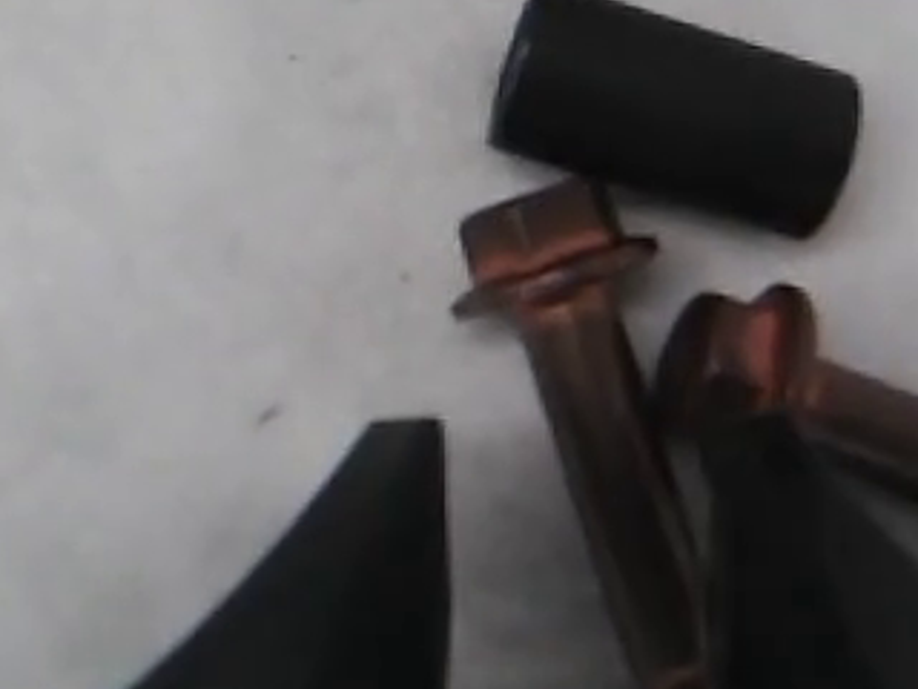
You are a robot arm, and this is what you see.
By my estimate, the coppery threaded bolt is 13.5 cm from the camera.
For the smooth black sleeve, the width is 1.8 cm.
Measured along its longest side, the smooth black sleeve is about 3.6 cm.
